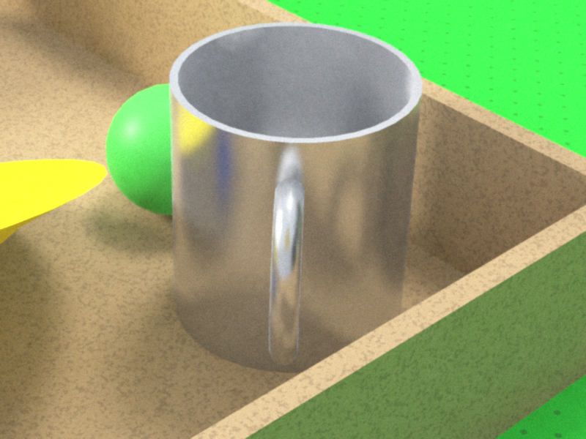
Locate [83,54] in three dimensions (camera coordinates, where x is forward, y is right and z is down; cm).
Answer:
(71.5, -11.1, -8.7)

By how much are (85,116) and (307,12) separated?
170 mm

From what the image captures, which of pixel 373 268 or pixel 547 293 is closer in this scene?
pixel 547 293

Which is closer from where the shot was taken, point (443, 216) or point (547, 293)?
point (547, 293)

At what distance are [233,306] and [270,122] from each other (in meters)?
0.088

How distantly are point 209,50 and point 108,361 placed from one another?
123 millimetres

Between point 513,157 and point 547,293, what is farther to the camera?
point 513,157

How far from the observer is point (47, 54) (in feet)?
2.342

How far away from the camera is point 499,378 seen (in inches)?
18.39

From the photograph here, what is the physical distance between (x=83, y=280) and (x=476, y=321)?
18.4cm

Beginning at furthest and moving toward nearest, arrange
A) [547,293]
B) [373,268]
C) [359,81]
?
[359,81] → [373,268] → [547,293]

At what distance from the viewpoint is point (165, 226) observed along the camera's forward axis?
0.585m

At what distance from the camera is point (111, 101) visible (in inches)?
26.55

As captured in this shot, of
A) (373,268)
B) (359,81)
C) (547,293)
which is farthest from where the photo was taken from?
(359,81)

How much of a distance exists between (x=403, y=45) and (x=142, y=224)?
22.3 cm

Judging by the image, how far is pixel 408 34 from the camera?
2.473ft

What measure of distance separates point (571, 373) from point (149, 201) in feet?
0.615

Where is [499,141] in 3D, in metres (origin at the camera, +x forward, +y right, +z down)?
(0.519, 0.079, -0.030)

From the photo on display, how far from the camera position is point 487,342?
449 mm

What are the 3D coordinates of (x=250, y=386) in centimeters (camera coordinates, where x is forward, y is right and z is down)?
(50.0, -1.6, 6.2)

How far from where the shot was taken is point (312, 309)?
1.612 feet

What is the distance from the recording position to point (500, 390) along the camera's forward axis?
0.471 metres

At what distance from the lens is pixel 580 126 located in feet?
2.209
